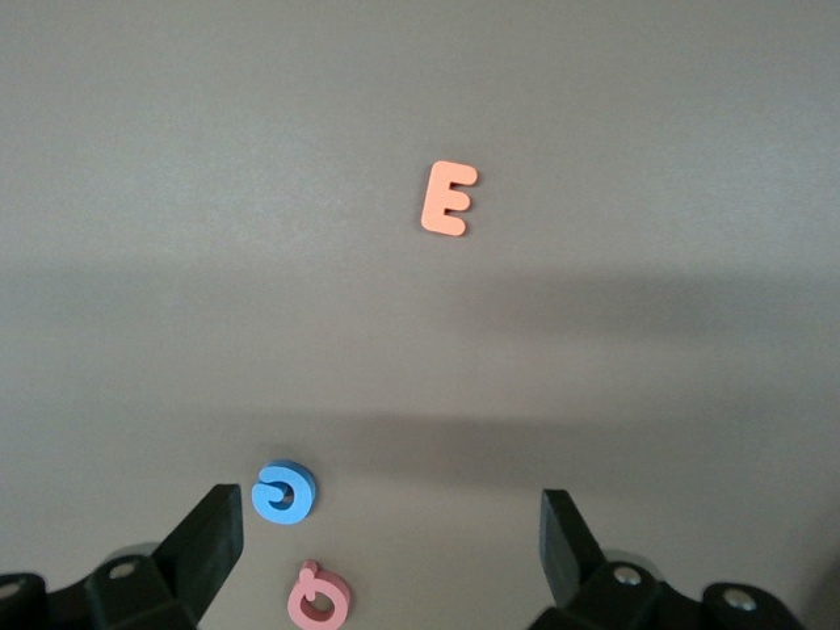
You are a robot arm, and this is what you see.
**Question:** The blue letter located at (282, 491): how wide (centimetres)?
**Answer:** roughly 3.1 cm

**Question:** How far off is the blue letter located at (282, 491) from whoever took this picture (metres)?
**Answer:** roughly 0.260 m

